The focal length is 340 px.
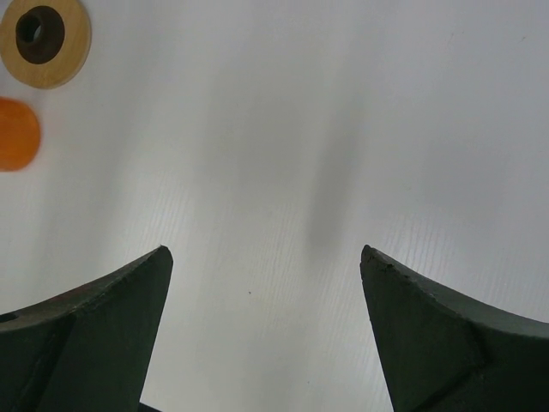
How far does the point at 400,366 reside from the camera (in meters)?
0.10

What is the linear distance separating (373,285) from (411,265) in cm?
20.7

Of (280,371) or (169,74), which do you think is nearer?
(280,371)

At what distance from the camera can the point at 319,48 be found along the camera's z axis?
33.5cm

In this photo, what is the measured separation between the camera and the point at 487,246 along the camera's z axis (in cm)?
30.1

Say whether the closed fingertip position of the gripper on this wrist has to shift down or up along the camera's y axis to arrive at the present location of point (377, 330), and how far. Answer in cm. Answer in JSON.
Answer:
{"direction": "down", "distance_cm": 2.5}

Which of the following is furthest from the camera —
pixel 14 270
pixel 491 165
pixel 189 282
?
pixel 14 270

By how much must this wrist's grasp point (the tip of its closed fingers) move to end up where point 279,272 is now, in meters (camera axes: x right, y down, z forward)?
(0.009, 0.044, 0.192)

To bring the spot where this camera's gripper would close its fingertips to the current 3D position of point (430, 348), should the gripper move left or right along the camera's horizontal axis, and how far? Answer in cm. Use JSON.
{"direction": "right", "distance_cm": 4.4}

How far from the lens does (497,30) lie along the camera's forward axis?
30.1 cm

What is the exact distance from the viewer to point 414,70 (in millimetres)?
316

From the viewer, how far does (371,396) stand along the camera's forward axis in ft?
1.05

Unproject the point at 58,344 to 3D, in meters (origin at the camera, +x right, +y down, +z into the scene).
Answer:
(-0.045, 0.028, 0.069)

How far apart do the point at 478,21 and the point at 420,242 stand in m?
0.21

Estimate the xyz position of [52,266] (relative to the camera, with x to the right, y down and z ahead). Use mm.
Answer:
(-266, 69, 399)

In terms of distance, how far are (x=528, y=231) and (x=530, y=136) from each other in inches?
3.30

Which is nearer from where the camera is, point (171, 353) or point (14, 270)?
point (171, 353)

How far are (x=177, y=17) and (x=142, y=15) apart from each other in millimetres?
44

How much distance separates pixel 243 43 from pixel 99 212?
0.25 metres

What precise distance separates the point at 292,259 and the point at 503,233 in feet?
0.64

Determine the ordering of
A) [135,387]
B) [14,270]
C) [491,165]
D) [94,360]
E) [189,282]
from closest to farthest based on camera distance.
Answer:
[94,360] < [135,387] < [491,165] < [189,282] < [14,270]

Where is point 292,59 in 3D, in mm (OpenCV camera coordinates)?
(19, -151, 340)

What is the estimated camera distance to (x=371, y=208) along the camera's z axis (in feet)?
1.06

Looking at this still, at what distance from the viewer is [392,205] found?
319 mm

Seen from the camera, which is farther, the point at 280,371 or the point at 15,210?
the point at 15,210

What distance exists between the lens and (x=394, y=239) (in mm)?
318

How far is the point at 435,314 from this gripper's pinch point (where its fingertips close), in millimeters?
80
